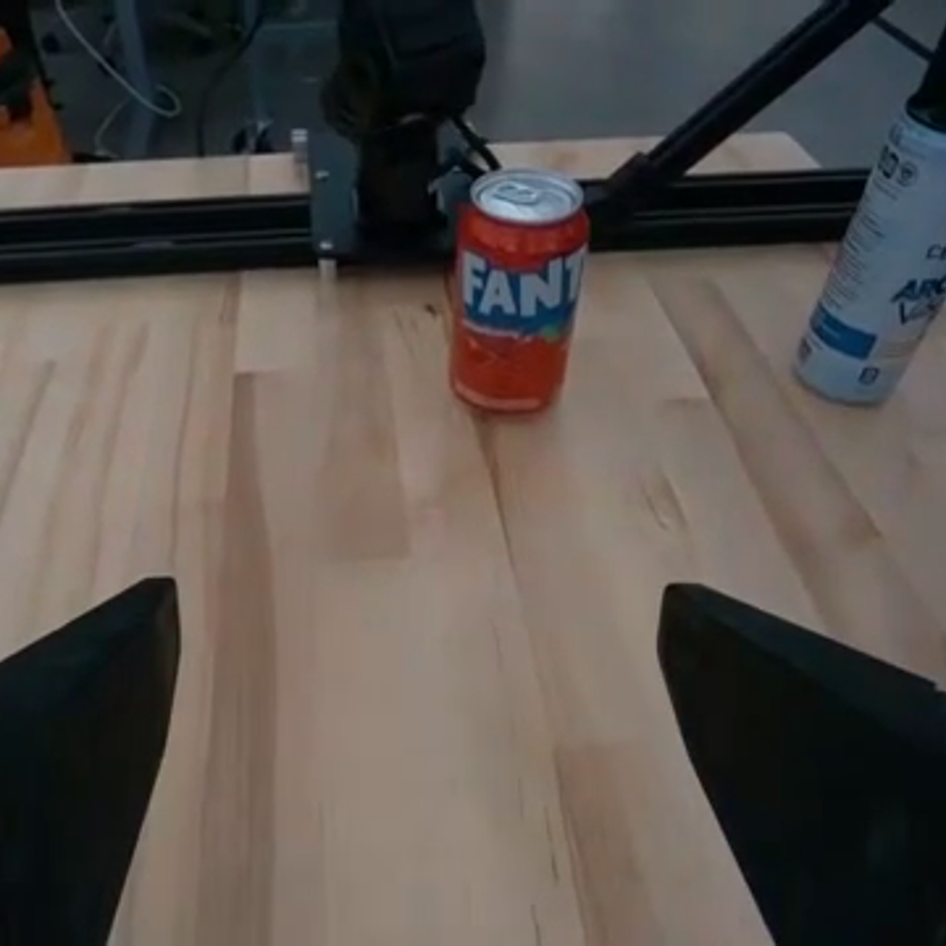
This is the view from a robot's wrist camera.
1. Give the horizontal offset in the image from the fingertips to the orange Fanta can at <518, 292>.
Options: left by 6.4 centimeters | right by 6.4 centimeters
right by 6.4 centimeters
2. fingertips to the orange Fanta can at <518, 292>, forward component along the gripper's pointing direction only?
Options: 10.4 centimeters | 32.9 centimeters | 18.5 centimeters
32.9 centimeters
